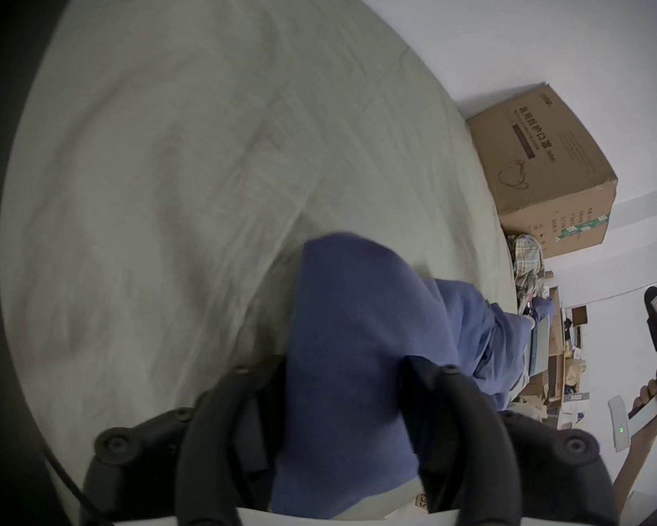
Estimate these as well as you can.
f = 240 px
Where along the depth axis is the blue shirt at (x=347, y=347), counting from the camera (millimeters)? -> Roughly 104mm from the viewpoint.
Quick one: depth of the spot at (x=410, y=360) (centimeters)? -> That's 10.5cm.
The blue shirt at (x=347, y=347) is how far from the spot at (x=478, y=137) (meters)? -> Estimated: 1.115m.
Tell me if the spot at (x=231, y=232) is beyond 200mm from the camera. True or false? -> False
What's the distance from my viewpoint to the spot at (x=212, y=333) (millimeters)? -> About 82mm from the camera.
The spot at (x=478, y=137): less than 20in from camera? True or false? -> False
